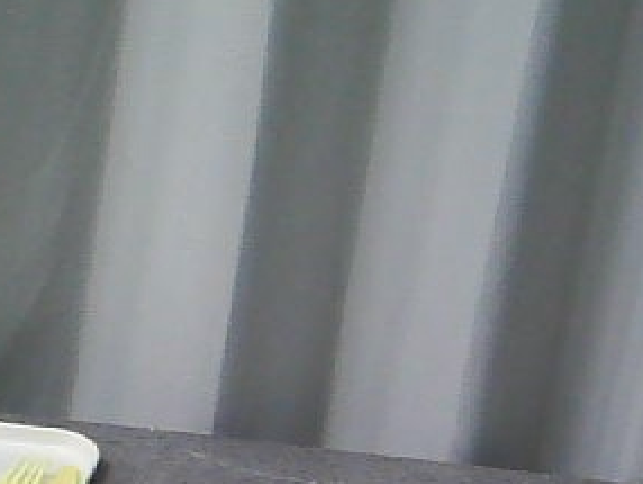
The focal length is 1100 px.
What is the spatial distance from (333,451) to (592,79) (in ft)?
0.98

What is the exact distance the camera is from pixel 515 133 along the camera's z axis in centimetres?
70.1

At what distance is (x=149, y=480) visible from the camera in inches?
26.77

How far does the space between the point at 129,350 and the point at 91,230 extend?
0.09m

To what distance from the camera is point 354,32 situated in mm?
734

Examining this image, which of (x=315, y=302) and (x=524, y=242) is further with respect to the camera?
(x=315, y=302)

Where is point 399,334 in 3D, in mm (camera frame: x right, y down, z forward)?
(55, 65, 773)

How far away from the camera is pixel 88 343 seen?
81.0cm

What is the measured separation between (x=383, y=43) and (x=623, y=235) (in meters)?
0.20

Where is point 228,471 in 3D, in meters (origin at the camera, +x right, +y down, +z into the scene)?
(-0.060, 0.147, 0.702)

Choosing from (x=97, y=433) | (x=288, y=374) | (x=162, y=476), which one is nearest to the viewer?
(x=162, y=476)

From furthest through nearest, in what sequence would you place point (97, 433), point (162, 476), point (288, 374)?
point (288, 374) → point (97, 433) → point (162, 476)

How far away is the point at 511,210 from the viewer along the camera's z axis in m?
0.72

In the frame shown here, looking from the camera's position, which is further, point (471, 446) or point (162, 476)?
point (471, 446)

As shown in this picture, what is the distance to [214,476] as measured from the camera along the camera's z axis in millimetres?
696

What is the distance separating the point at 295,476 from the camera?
710 millimetres

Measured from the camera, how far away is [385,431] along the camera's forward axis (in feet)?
2.59

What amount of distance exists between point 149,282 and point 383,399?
0.18 m

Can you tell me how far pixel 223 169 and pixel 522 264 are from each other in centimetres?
20.7

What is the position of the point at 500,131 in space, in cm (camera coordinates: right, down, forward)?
(11.4, -7.0, 70.9)

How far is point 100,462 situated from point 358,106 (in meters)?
0.29

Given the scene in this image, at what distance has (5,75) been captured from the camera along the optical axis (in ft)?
2.37
